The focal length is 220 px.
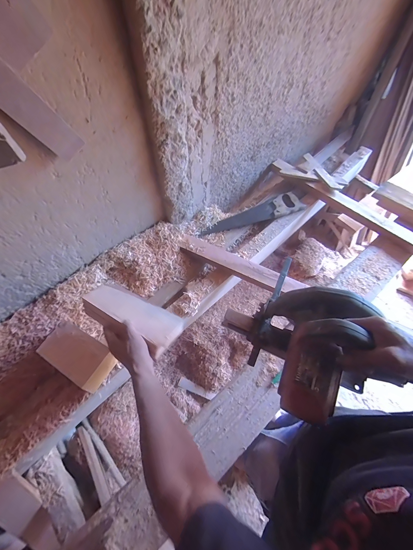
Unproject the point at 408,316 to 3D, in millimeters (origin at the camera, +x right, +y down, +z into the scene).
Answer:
(1361, 278, 1502)

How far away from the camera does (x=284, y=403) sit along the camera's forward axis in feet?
1.244

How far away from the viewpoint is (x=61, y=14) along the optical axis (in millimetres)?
378

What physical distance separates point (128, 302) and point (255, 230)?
624 mm

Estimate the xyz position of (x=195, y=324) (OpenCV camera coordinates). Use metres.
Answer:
(-0.061, 0.280, 1.261)

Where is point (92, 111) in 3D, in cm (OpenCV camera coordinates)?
(-25.3, -36.3, 49.4)

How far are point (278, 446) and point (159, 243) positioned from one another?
678 mm

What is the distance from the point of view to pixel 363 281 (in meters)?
0.817

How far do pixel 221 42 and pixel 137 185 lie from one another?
16.29 inches

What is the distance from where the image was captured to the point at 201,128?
0.688m

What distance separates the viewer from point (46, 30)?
38.0 cm

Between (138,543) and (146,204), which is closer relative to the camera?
(138,543)

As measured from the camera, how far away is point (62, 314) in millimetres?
698

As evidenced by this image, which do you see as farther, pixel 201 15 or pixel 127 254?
pixel 127 254

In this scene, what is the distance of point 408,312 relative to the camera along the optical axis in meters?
1.511

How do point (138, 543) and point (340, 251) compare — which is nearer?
point (138, 543)

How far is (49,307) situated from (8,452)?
1.189 feet

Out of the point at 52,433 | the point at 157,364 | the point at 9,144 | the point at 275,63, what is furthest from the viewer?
the point at 157,364

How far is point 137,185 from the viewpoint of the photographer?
691mm

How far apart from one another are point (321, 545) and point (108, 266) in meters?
0.761

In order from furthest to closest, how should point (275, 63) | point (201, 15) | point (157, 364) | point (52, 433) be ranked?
point (157, 364) > point (275, 63) > point (52, 433) > point (201, 15)

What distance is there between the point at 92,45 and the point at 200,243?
56.4cm

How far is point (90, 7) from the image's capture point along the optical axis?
15.43 inches
